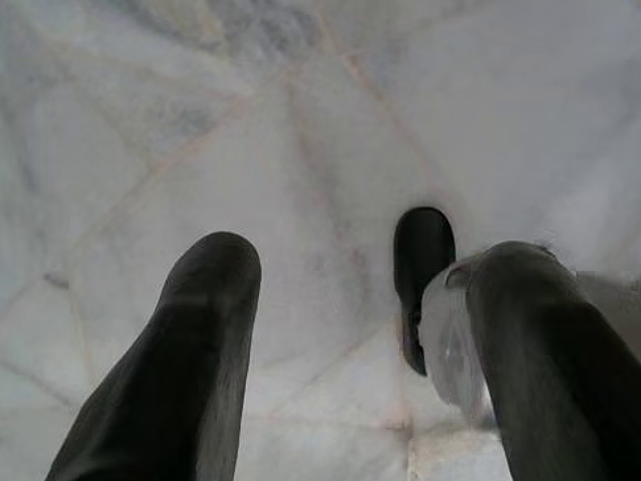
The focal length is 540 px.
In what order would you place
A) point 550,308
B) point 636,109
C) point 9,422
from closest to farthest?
point 550,308 → point 636,109 → point 9,422

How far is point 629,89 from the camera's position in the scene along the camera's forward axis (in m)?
0.601

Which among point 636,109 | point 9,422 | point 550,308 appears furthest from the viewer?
point 9,422

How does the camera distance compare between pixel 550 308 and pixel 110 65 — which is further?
pixel 110 65

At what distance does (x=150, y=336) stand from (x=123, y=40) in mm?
634

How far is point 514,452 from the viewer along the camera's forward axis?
0.082 m

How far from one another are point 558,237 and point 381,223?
20.5cm

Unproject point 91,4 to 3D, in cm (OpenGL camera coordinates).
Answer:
(-26.2, 27.1, -61.8)

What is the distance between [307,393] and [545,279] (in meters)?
0.587

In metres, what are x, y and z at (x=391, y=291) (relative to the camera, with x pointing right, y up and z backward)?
(0.083, -0.060, -0.629)

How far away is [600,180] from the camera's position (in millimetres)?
610

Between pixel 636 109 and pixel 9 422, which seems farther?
pixel 9 422

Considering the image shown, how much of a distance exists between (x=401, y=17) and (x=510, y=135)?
18.1cm

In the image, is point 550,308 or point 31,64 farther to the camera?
point 31,64

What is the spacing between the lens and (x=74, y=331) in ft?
2.147

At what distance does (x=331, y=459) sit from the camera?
65.0 cm

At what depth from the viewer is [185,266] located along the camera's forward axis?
0.092m

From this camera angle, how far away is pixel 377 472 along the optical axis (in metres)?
0.649

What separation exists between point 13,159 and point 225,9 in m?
0.306

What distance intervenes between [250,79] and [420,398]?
42.3 cm

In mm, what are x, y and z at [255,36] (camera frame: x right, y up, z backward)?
(-74, 231, -611)

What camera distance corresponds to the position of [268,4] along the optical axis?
0.608 meters

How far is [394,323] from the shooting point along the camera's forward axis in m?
0.632
